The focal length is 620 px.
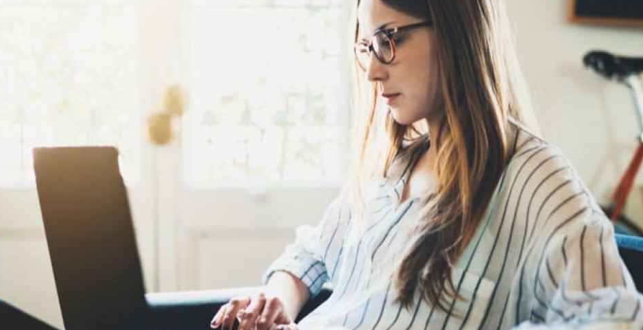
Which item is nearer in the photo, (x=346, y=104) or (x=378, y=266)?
(x=378, y=266)

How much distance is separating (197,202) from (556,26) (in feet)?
4.82

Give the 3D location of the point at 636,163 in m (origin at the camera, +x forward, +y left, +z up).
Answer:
(2.24, -1.14, 0.01)

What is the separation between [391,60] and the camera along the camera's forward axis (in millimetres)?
937

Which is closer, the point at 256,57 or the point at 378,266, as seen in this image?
the point at 378,266

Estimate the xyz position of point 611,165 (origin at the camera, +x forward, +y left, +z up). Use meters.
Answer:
(2.40, -1.12, 0.00)

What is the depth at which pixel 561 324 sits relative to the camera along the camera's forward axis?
2.30 feet

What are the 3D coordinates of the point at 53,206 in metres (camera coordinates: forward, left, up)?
(0.67, 0.28, -0.04)

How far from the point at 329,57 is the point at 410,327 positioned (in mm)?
1512

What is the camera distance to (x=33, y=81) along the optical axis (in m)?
2.19

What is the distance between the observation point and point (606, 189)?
2408 mm

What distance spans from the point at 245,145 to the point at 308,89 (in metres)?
0.31

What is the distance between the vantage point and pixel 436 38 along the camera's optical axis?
903 millimetres

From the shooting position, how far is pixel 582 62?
2320 mm

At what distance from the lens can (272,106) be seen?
88.9 inches

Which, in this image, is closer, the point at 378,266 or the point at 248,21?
the point at 378,266

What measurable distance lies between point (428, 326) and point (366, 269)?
0.16 metres

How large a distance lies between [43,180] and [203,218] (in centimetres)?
159

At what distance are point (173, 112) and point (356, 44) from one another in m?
1.25

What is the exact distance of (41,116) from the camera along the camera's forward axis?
2217mm

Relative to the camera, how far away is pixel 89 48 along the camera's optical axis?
219 centimetres
